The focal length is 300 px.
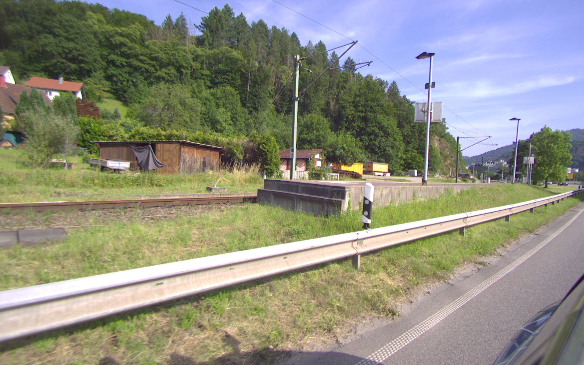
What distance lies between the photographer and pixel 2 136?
28.6 m

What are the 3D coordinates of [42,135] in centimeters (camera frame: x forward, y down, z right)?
(1575, -219, -1281)

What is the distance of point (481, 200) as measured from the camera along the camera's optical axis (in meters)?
11.3

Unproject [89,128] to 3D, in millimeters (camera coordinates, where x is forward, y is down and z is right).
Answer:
(30463, -4878, -20064)

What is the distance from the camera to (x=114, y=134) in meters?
30.7

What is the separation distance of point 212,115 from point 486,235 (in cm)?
7262

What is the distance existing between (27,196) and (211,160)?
1511cm

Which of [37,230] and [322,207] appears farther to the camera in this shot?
[322,207]

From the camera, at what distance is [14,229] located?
477 cm

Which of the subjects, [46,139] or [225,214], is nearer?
[225,214]

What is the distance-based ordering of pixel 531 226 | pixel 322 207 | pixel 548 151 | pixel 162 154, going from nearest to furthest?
pixel 322 207 < pixel 531 226 < pixel 162 154 < pixel 548 151

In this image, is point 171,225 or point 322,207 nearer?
point 171,225

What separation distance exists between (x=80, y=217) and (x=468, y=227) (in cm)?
860

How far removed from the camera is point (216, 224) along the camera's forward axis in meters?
6.10

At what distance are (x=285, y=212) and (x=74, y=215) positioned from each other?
4.43 m

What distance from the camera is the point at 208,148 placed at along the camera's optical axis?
23883 mm

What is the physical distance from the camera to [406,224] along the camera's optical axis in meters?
6.85

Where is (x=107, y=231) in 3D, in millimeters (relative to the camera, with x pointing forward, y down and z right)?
(4947, 833, -2951)

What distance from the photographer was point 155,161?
2166cm

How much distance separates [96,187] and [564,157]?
2949 inches

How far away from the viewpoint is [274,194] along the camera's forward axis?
8.49 m

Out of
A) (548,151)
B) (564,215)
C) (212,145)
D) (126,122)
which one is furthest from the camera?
(548,151)

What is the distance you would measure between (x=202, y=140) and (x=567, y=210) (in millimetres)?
24678
